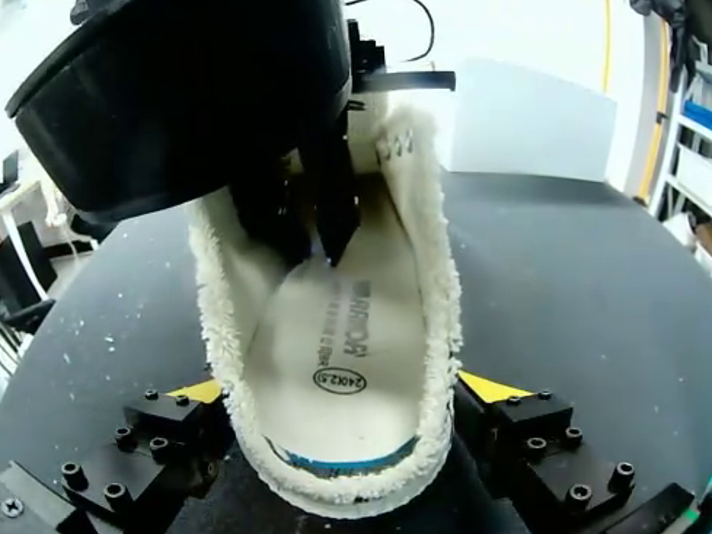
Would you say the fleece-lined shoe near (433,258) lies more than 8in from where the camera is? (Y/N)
N
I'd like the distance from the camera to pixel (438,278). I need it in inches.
3.6in
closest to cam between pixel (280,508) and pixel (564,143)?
Pixel (280,508)
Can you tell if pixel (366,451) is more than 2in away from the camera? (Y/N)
Y
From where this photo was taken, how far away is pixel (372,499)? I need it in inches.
2.5in
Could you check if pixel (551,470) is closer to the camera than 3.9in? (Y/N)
Y
